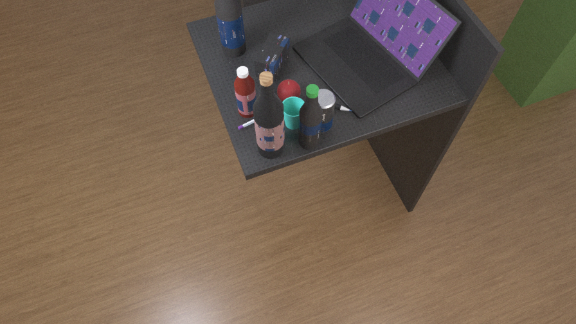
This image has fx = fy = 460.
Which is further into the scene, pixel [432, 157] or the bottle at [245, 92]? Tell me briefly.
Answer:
Pixel [432, 157] is more distant.
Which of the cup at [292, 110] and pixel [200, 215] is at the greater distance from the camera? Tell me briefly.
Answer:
Pixel [200, 215] sits farther back.
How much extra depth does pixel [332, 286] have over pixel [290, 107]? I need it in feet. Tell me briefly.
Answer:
2.0 ft.
